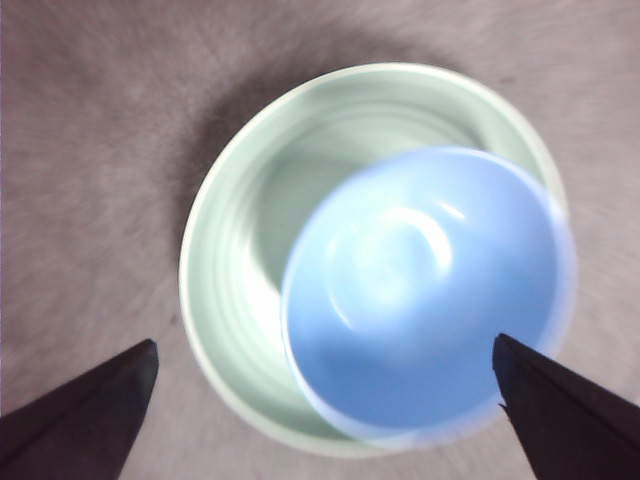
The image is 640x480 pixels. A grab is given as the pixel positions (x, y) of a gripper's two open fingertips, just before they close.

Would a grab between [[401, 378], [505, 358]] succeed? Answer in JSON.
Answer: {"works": false, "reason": "slips"}

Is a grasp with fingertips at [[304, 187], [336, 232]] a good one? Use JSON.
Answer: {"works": true}

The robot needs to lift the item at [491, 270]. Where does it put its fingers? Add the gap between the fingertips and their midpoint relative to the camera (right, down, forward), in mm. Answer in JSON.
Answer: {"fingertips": [[306, 171], [356, 226]], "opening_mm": 38, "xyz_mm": [2, -20, 220]}

